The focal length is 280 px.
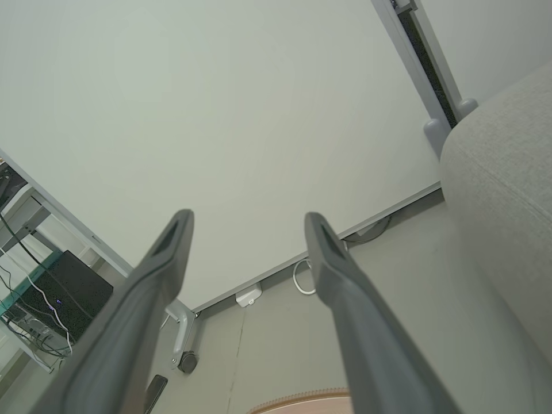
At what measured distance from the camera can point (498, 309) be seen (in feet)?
1.77

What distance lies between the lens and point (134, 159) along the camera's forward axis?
73.2 cm

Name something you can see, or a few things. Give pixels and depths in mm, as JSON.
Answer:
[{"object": "seat", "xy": [541, 190], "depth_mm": 271}]

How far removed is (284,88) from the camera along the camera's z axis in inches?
25.48

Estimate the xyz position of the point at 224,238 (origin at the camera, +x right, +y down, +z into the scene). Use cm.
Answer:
(-16.2, 9.9, 86.2)

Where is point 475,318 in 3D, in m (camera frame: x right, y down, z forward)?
(0.377, 0.212, 0.553)

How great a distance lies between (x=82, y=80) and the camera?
63.0 centimetres

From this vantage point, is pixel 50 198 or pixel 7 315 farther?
pixel 7 315

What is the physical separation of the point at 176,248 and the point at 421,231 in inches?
32.13

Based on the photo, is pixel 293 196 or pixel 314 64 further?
pixel 293 196

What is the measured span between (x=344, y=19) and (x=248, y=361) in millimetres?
884

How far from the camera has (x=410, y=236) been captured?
79.4 cm

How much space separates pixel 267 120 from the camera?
2.241ft

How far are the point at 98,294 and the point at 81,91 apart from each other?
1.92 meters

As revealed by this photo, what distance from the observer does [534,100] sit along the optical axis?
344mm

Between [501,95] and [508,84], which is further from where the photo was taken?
[508,84]

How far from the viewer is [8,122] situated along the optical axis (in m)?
0.68

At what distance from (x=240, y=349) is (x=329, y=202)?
0.52 m
